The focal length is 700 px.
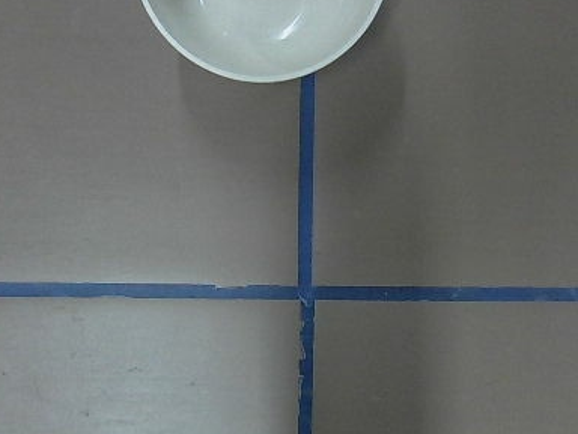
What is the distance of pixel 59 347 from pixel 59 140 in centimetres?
14.1

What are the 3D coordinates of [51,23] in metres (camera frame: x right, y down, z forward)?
(-0.159, -0.129, 0.472)

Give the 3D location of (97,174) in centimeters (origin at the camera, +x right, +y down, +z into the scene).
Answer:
(-13.0, -2.9, 47.4)

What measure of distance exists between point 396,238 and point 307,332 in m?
0.089

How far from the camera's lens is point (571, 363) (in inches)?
19.21

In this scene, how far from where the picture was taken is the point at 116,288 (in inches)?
18.69

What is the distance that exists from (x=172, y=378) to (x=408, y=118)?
0.793 ft

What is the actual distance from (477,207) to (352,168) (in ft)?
0.296

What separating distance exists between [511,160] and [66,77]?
0.307 metres

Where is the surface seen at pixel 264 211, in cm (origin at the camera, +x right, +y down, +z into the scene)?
(-1.7, -0.3, 47.9)

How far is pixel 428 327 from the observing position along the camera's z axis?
0.484 metres

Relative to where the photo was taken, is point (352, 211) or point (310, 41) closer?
point (310, 41)

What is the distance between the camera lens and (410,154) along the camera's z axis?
483mm

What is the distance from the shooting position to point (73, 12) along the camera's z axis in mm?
473

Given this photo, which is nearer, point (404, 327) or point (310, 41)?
point (310, 41)

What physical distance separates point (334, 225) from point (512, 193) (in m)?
0.124

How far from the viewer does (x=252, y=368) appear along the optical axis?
0.479 meters

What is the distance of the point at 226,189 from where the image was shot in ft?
1.567

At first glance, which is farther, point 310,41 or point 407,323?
point 407,323

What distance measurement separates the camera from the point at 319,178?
480 mm

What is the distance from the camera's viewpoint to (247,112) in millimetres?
478
